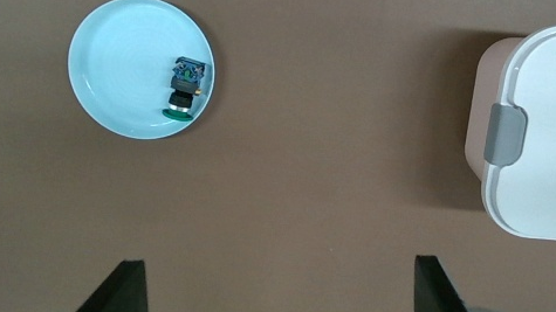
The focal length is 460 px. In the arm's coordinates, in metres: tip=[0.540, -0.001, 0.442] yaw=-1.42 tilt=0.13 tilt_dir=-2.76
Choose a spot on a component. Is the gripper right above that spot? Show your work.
Component: pixel (184, 85)
Going straight down, the gripper lands at: (292, 67)
Offset right in the image ≈ -0.138 m
Offset up in the image ≈ -0.015 m
Image right, in the arm's axes = (cos(yaw), sin(yaw)) = (cos(-1.42), sin(-1.42)) = (0.150, -0.989)
Image up, in the arm's axes = (-sin(yaw), cos(yaw)) = (0.989, 0.150)
Move = offset right · image right + offset up · image up = -0.138 · (0.150, -0.989) + (-0.015) · (0.989, 0.150) = (-0.036, 0.134) m
Goal = tip + move = (0.540, -0.001) + (-0.036, 0.134) = (0.504, 0.133) m
Distance to move = √((-0.036)² + 0.134²) = 0.139 m
Lined up (within 0.02 m)? 0.139 ≥ 0.02, so no
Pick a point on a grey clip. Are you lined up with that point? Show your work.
Grey clip: pixel (506, 136)
Going straight down, the gripper lands at: (292, 67)
Offset right in the image ≈ 0.225 m
Offset up in the image ≈ -0.056 m
Image right, in the arm's axes = (cos(yaw), sin(yaw)) = (cos(-1.42), sin(-1.42)) = (0.150, -0.989)
Image up, in the arm's axes = (-sin(yaw), cos(yaw)) = (0.989, 0.150)
Move = offset right · image right + offset up · image up = 0.225 · (0.150, -0.989) + (-0.056) · (0.989, 0.150) = (-0.022, -0.231) m
Goal = tip + move = (0.540, -0.001) + (-0.022, -0.231) = (0.518, -0.232) m
Distance to move = √((-0.022)² + (-0.231)²) = 0.232 m
Lined up (within 0.02 m)? 0.232 ≥ 0.02, so no
